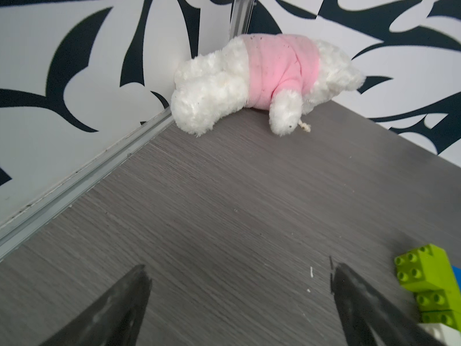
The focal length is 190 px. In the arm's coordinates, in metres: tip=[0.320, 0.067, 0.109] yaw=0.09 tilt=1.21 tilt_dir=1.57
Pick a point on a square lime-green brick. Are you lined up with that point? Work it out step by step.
Square lime-green brick: pixel (451, 319)
Where the gripper would land if it went straight down: (210, 307)
Error right in the image ≈ 0.226 m
Error up in the image ≈ -0.005 m
Image right, in the arm's axes = (cos(yaw), sin(yaw)) = (cos(0.09), sin(0.09)) = (0.996, 0.090)
Image up, in the arm's axes = (-sin(yaw), cos(yaw)) = (-0.090, 0.996)
Move = error right × image right + error up × image up = 0.226 × (0.996, 0.090) + (-0.005) × (-0.090, 0.996) = (0.226, 0.015) m
New position = tip + move = (0.320, 0.067) + (0.226, 0.015) = (0.546, 0.082) m
Length of the move = √(0.226² + 0.015²) = 0.226 m
Lined up (within 0.02 m)? 0.226 ≥ 0.02, so no
